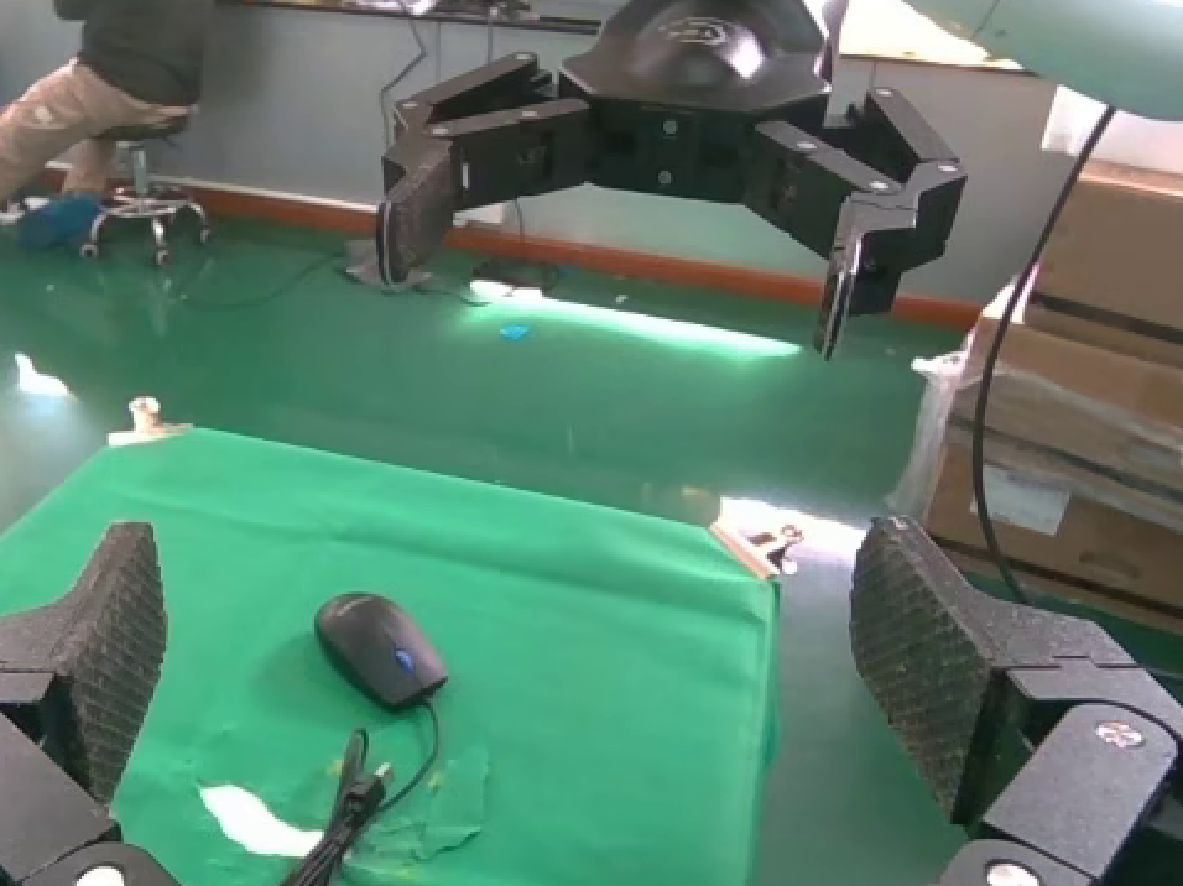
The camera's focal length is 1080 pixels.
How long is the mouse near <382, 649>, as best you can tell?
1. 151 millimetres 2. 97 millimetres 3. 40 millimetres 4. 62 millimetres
2.
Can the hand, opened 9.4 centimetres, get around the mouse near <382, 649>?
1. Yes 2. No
1.
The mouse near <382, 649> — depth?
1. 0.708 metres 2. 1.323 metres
1.
